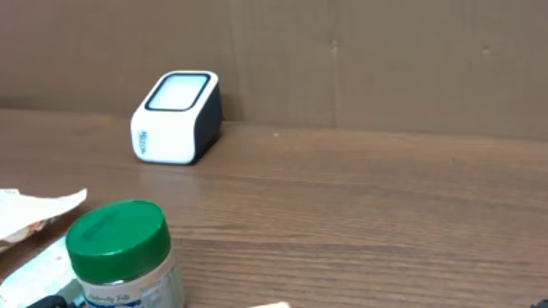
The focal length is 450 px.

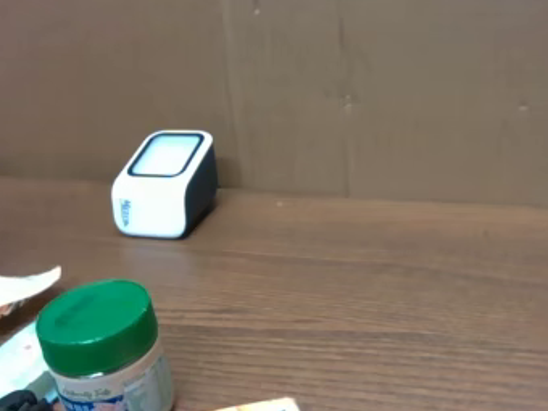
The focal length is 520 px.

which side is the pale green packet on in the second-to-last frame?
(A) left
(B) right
(A) left
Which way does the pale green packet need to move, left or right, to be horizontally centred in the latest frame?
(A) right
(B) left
(A) right
